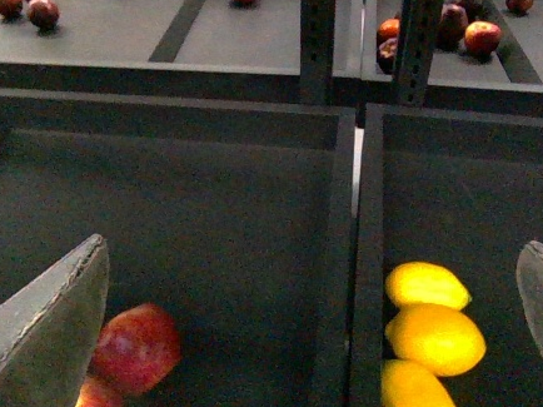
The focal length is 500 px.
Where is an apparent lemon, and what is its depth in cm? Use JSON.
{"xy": [414, 282], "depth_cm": 54.7}
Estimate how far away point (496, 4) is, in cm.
135.8
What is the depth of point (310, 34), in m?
0.784
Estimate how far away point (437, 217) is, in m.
0.688
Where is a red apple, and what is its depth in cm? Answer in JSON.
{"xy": [137, 352], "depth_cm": 46.1}
